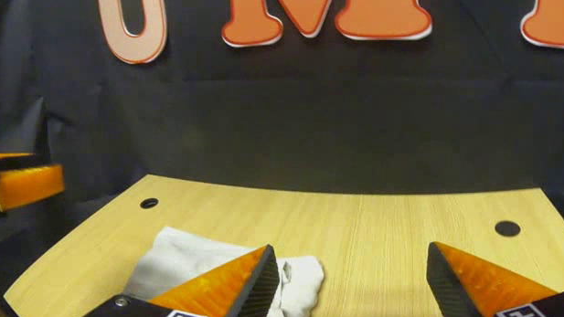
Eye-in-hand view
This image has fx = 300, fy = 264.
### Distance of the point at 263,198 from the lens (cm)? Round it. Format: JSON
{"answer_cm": 69}

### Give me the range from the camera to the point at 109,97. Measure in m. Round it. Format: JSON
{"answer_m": 0.69}

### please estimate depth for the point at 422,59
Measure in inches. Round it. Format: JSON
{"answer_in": 15}

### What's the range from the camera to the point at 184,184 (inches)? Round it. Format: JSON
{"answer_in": 32}

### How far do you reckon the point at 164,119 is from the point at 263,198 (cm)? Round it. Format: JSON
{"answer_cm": 32}

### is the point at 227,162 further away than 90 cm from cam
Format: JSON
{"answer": false}

